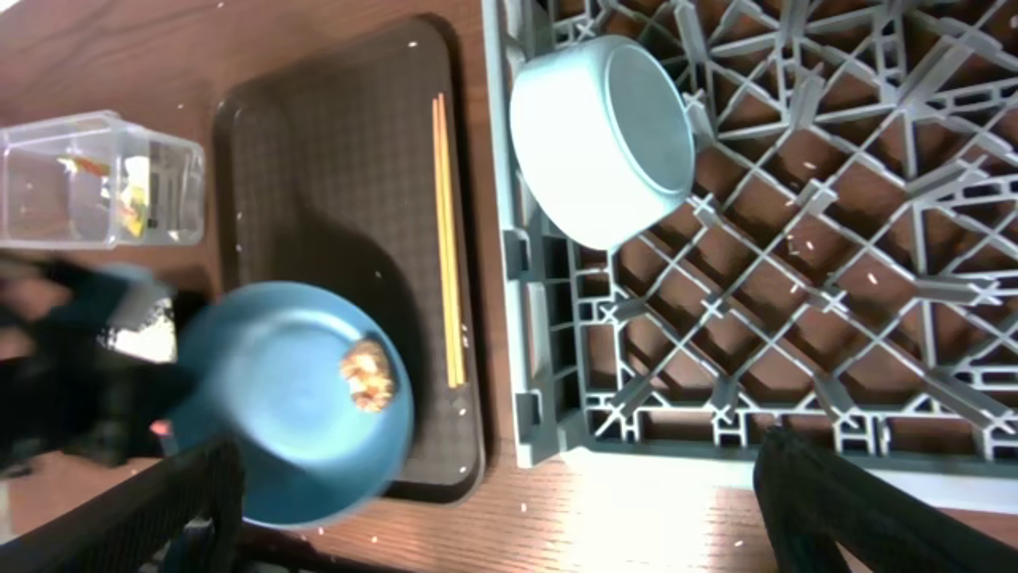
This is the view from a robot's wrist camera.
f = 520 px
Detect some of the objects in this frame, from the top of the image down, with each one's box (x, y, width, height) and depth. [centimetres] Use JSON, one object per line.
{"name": "white dish rack", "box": [482, 0, 536, 513], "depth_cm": 30.4}
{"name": "dark brown tray", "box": [213, 19, 271, 484], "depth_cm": 48.8}
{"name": "wooden chopsticks", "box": [433, 92, 31, 296], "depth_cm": 42.6}
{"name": "clear plastic container", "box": [0, 111, 205, 139], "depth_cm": 66.9}

